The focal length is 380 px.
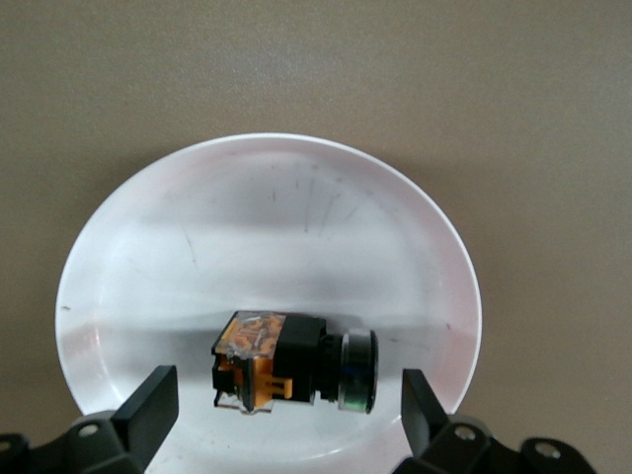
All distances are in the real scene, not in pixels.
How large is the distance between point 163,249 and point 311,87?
0.095m

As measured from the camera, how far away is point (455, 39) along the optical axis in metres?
0.156

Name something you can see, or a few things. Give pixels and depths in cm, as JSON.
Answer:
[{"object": "orange switch", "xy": [292, 361], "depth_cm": 15.3}, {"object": "pink plate", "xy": [148, 247], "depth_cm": 16.9}]

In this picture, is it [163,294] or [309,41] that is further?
[163,294]

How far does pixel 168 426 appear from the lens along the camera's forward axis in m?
0.142

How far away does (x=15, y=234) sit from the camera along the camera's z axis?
0.167 m

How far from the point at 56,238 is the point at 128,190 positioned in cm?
5.2

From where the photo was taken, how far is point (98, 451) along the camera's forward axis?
0.321 ft

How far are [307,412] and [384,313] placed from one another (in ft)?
0.219

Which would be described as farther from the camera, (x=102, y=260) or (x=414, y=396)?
(x=102, y=260)

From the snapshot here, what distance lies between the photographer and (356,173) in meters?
0.160

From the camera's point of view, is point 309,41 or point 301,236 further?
point 301,236

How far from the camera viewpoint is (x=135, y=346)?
0.596 ft

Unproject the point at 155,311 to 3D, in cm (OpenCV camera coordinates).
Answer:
(-7.6, 3.4, 17.9)

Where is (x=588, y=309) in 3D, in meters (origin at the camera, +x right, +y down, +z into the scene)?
(0.139, 0.037, 0.195)

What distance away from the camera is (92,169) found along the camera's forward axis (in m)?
0.161

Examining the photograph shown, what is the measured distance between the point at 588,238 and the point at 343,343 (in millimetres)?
131

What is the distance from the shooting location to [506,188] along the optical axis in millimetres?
175
